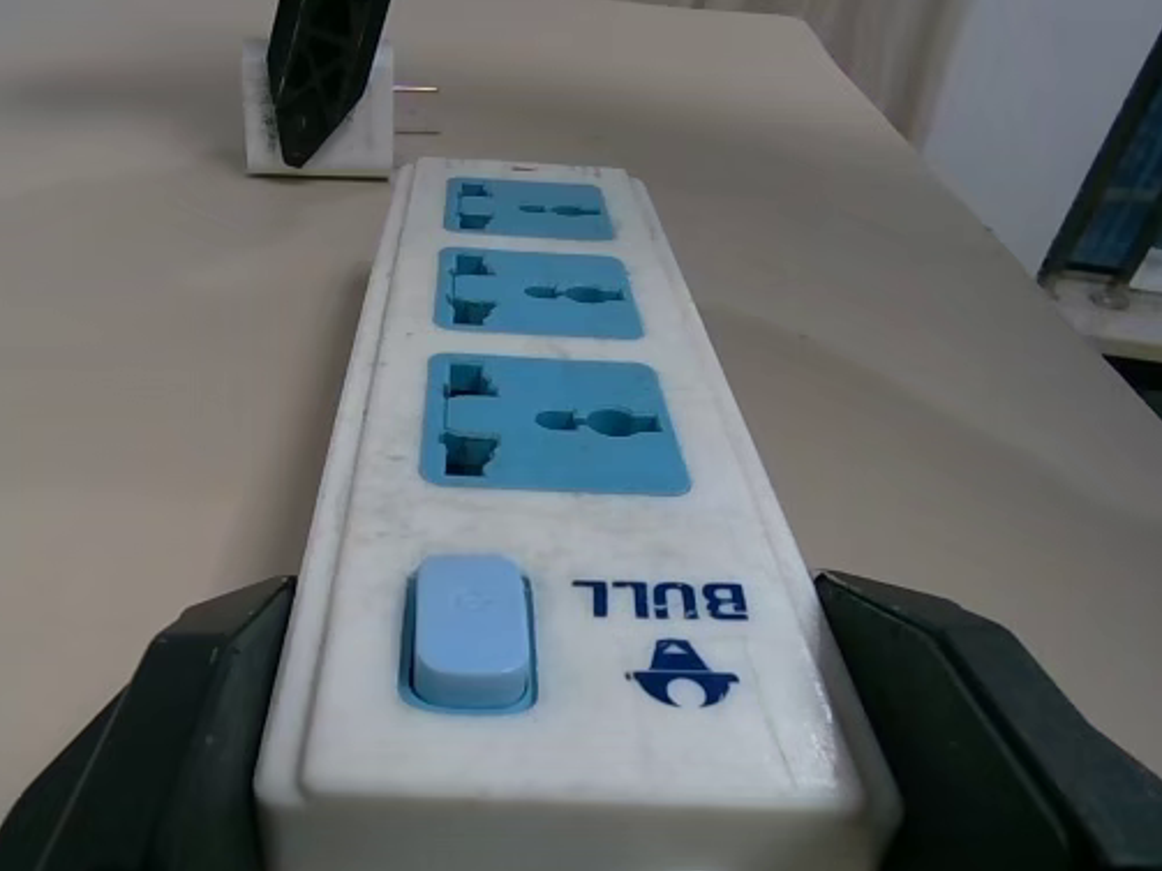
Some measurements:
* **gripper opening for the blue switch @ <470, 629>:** 1.2cm
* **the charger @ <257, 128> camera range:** 25.1cm
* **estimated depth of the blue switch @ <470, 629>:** 8.4cm
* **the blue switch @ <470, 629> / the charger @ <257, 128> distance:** 21.5cm
